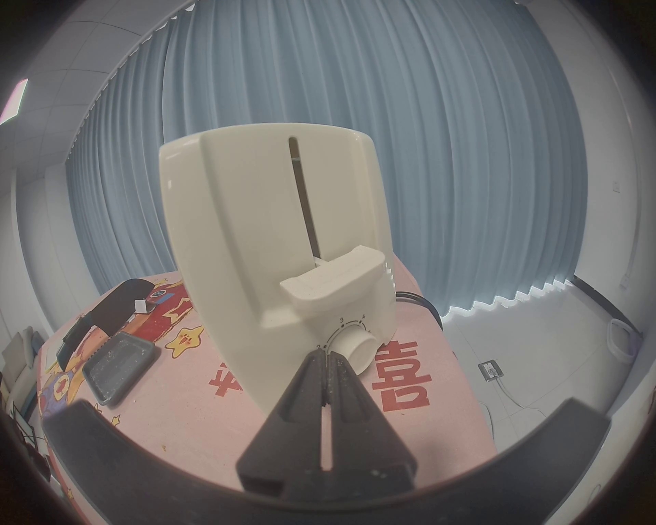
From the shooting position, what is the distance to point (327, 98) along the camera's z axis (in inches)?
25.18

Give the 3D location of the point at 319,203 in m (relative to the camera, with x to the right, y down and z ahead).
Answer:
(-0.004, -0.028, 0.082)

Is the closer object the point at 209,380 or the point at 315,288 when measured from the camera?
the point at 315,288

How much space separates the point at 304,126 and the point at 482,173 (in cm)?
112.5

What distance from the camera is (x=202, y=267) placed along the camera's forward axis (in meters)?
0.057

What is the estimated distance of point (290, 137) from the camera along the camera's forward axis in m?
0.068

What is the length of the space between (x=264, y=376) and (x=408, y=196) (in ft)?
3.063

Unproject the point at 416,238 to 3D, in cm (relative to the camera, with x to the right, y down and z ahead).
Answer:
(47.6, -13.0, 88.9)

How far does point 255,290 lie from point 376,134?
0.925 m

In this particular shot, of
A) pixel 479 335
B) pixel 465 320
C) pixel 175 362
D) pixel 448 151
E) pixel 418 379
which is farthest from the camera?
pixel 465 320

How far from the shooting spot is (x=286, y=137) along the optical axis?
0.219ft

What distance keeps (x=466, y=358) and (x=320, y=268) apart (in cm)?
116.0

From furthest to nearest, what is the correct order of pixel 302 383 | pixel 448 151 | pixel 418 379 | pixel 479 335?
pixel 479 335 > pixel 448 151 > pixel 418 379 > pixel 302 383

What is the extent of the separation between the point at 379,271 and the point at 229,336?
7.3cm

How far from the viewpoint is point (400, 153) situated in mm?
737

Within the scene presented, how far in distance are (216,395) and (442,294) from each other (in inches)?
49.01

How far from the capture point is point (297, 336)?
81 mm

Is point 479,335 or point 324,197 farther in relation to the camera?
point 479,335

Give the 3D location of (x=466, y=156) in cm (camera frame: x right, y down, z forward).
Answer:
(71.4, -54.9, 68.4)

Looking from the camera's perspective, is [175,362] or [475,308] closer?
[175,362]

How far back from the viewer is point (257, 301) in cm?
7.3

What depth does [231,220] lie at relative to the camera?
0.200ft

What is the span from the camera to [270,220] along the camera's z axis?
0.070 metres
